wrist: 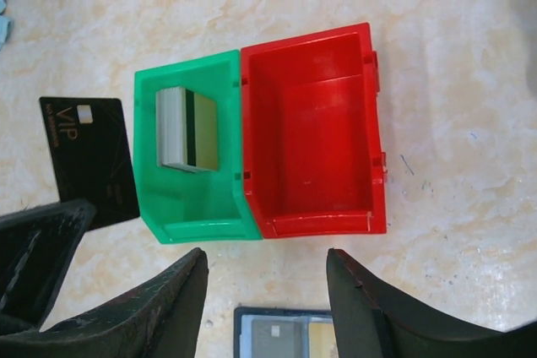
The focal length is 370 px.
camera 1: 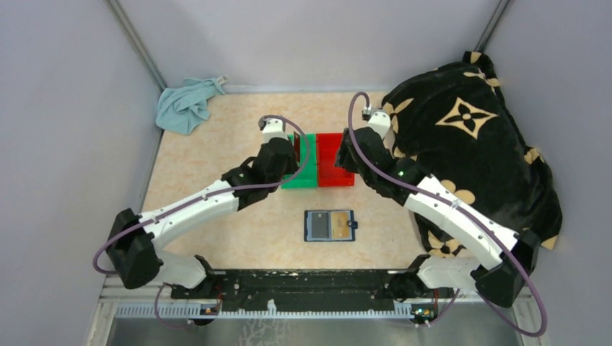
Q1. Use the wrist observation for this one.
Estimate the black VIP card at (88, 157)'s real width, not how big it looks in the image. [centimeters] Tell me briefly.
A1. Best guess: 4.6cm.

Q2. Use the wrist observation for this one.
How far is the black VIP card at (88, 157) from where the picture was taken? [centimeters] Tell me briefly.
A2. The black VIP card at (88, 157) sits about 22.4cm away.

